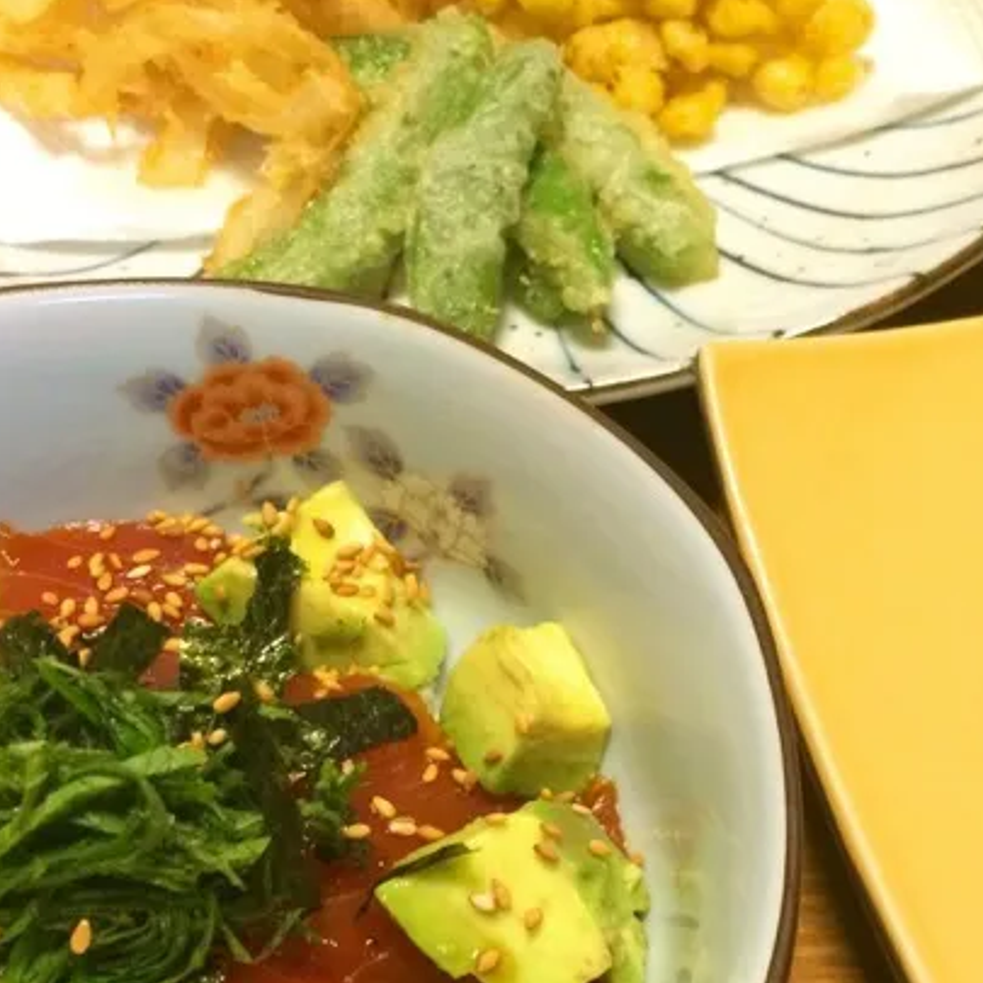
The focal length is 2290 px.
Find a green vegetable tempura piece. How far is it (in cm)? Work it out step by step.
Position in the image: (479, 192)
Opposite edges: (440, 321), (530, 40)
Size in the image = sqrt((530 - 440)^2 + (321 - 40)^2) = 295 px
Actual size: about 4.7 cm
Distance = focal length * actual size / size in the image = 2290 * 4.7 / 295 = 36.5 cm
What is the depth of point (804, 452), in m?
0.341
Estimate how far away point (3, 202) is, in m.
0.384
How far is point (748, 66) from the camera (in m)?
0.414
